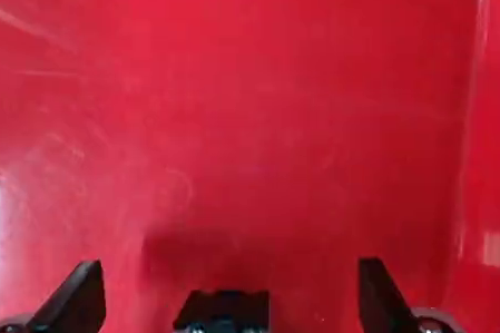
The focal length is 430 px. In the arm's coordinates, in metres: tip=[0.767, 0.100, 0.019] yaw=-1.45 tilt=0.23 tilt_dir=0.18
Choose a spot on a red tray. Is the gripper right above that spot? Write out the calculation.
Red tray: at (236, 67)
Spot straight below the gripper: (236, 259)
Gap right in the picture ~ 0.001 m
Gap up in the picture ~ 0.073 m
Picture right, in the arm's axes = (cos(yaw), sin(yaw)) = (cos(-1.45), sin(-1.45)) = (0.121, -0.993)
Picture up, in the arm's axes = (-sin(yaw), cos(yaw)) = (0.993, 0.121)
Move = gap right * picture right + gap up * picture up = 0.001 * (0.121, -0.993) + 0.073 * (0.993, 0.121) = (0.073, 0.008) m
New position = tip + move = (0.767, 0.100) + (0.073, 0.008) = (0.840, 0.108) m
Length of the move = sqrt(0.073**2 + 0.008**2) = 0.073 m
Lined up (within 0.02 m)? 0.073 >= 0.02, so no
